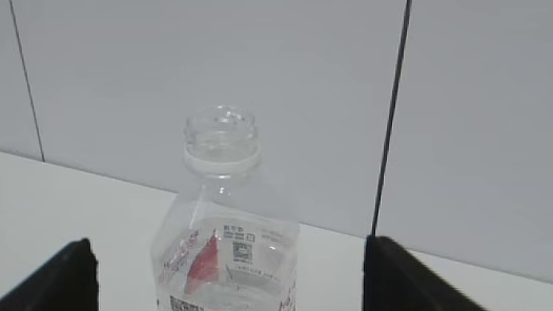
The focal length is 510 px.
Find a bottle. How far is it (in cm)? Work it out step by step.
Pixel: (224, 249)
Edge pixels: (154, 269), (295, 274)
Size in the image = sqrt((295 - 154)**2 + (274 - 269)**2) = 141 px
True size ~ 6.5 cm
Distance from the camera = focal length * true size / size in the image = 510 * 6.5 / 141 = 23.5 cm
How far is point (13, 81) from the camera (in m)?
0.604
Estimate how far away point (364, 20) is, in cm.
40.9
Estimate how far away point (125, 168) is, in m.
0.598
